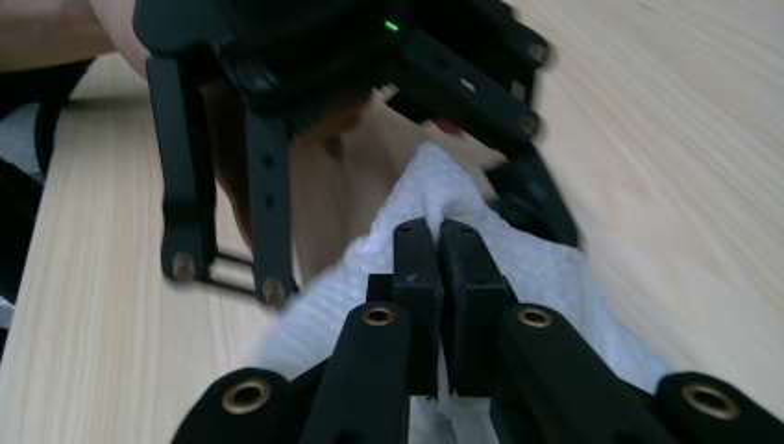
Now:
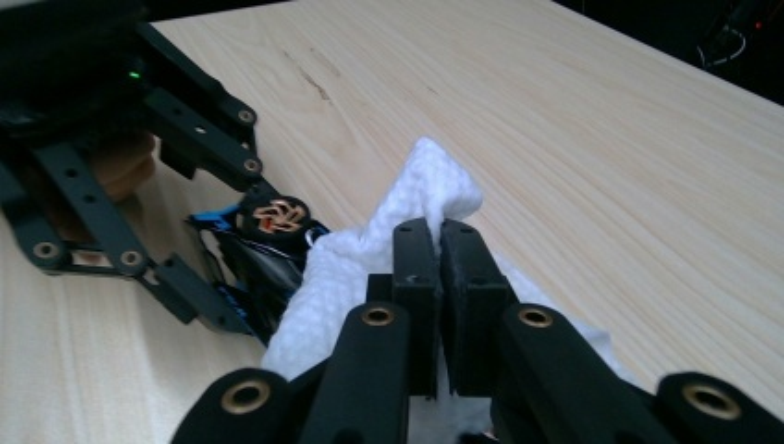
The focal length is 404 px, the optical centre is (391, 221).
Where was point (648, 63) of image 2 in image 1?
out of view
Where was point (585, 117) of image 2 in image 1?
out of view
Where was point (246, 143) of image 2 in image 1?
moved
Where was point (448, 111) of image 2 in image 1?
[672, 39]
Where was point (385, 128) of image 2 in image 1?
[580, 64]
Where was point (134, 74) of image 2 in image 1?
moved
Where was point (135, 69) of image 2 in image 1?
moved
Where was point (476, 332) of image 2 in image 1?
on the gripper
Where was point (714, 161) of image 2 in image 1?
out of view
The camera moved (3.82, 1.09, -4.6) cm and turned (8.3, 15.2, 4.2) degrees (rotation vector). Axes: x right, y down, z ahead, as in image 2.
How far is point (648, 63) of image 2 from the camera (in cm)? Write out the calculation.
Match in image 1: out of view, so can't triangulate
Estimated depth ≈ 37.6 cm
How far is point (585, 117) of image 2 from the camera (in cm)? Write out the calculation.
Match in image 1: out of view, so can't triangulate
Estimated depth ≈ 30.6 cm
